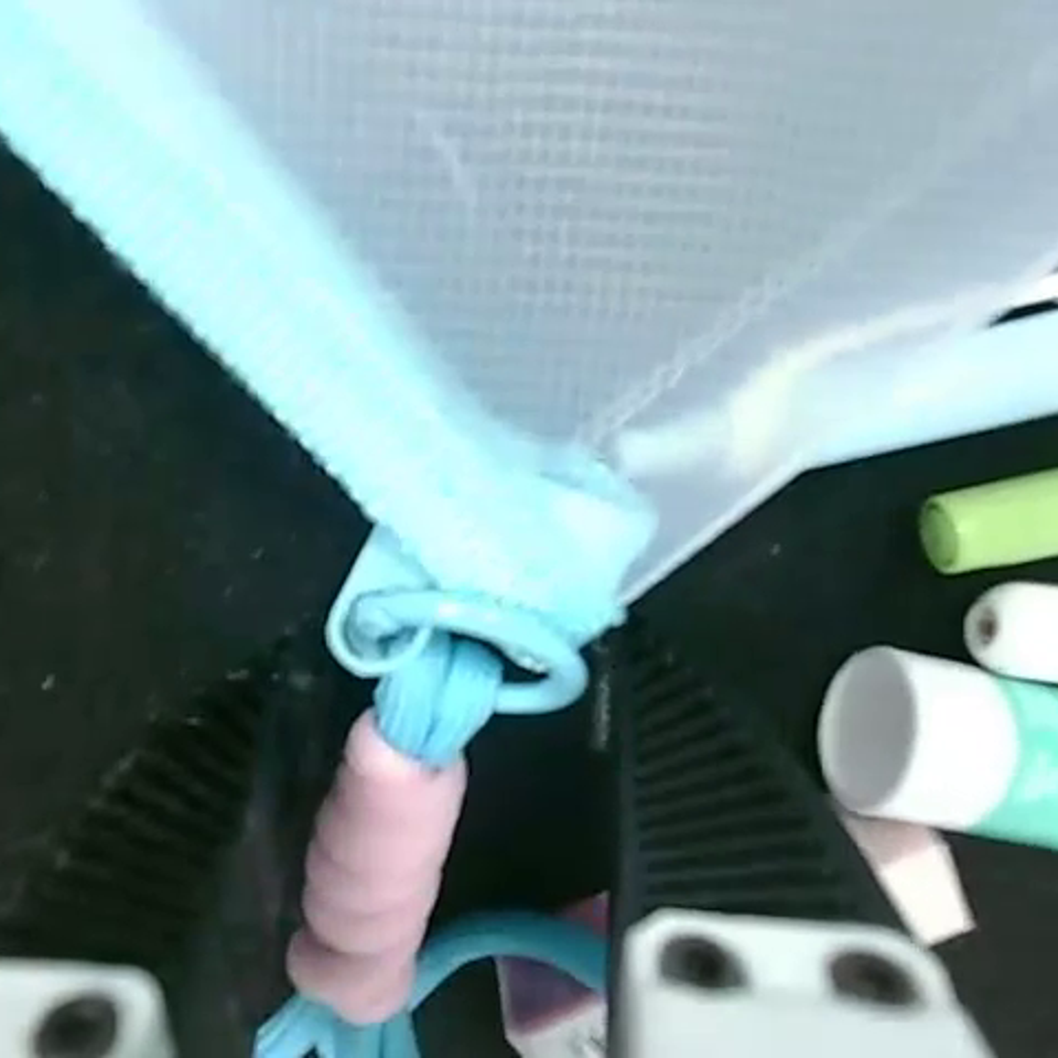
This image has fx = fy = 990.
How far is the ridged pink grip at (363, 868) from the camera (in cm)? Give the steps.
Real size: about 1.5 cm
Edges: (310, 854), (438, 888)
Size in pixels = sqrt((438 - 310)^2 + (888 - 854)^2) = 132 px
Depth = focal length * real size / size in pixels = 990 * 1.5 / 132 = 11.2 cm
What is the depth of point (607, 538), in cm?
10.9
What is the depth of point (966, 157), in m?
0.108
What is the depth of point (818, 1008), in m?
0.073
